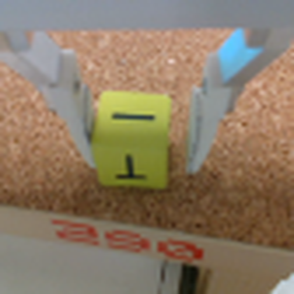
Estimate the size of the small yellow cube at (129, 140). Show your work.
True size ~ 4.2 cm
Edge pixels: (128, 182), (132, 95)
Size in pixels = sqrt((132 - 128)**2 + (182 - 95)**2) = 87 px
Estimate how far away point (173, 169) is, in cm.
19.2
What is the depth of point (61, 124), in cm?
21.2
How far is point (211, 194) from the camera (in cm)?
18.3
